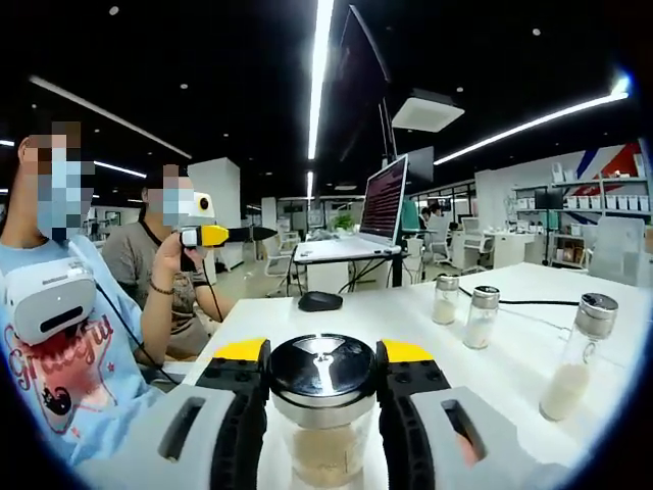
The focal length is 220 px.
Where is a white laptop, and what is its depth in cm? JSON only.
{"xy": [389, 178], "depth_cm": 59.6}
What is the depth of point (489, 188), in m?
3.800
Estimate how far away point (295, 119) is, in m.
3.037
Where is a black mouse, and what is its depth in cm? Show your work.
Pixel: (316, 300)
Edges: (299, 301), (342, 301)
Span in the image = 342 - 299 = 43 px
True span ~ 9.5 cm
Depth = focal length * true span / span in the image = 220 * 9.5 / 43 = 48.6 cm
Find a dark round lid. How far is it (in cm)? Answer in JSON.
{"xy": [324, 370], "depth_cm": 8.6}
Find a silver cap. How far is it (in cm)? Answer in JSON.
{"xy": [486, 295], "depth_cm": 22.9}
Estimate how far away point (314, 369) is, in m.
0.087
